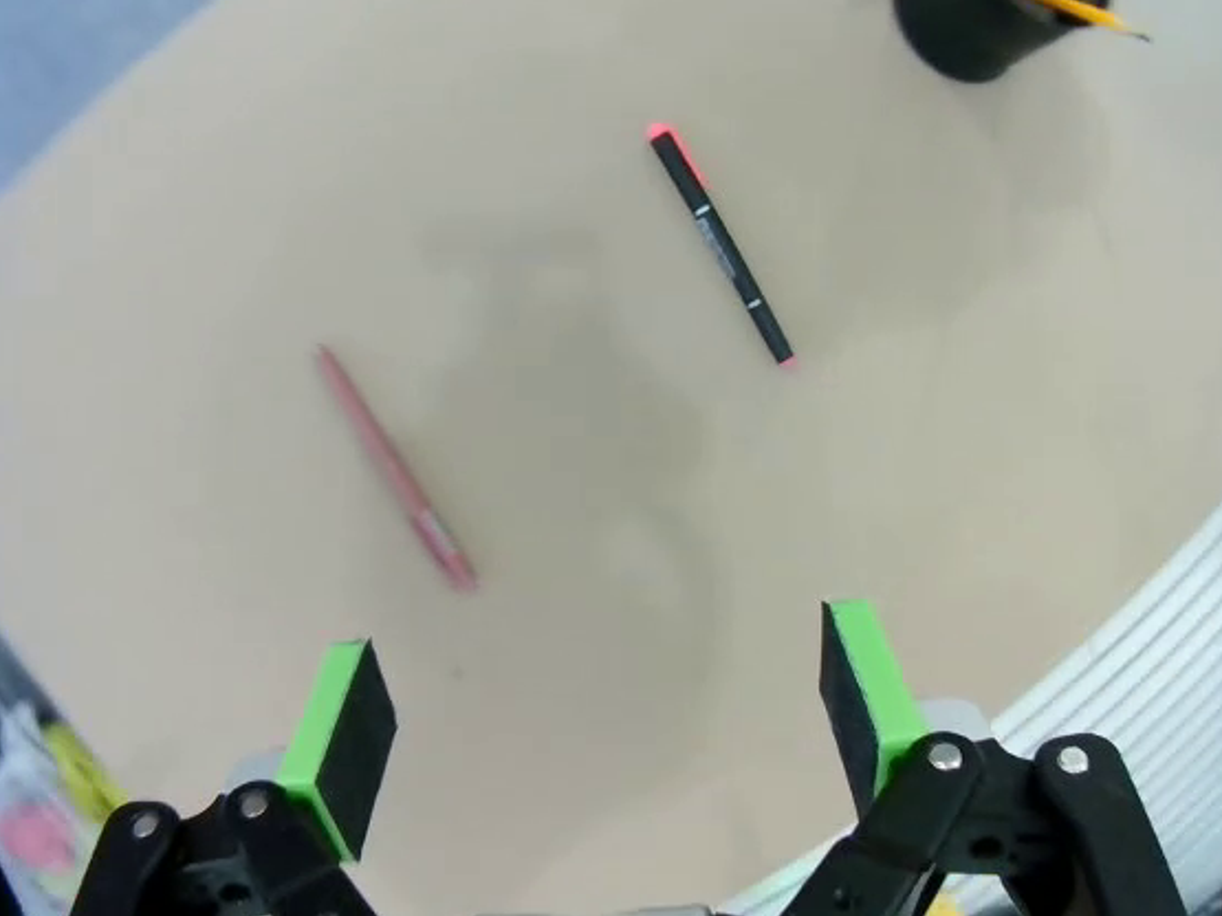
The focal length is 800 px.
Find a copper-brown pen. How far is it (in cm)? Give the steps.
Position in the image: (393, 470)
Opposite edges: (318, 353), (469, 588)
Span in pixels = sqrt((469 - 318)^2 + (588 - 353)^2) = 279 px
Physical span: about 14.2 cm
Depth = focal length * physical span / span in pixels = 800 * 14.2 / 279 = 40.7 cm
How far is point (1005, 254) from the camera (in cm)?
39.4
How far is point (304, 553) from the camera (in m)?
0.40
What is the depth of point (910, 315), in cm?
39.6
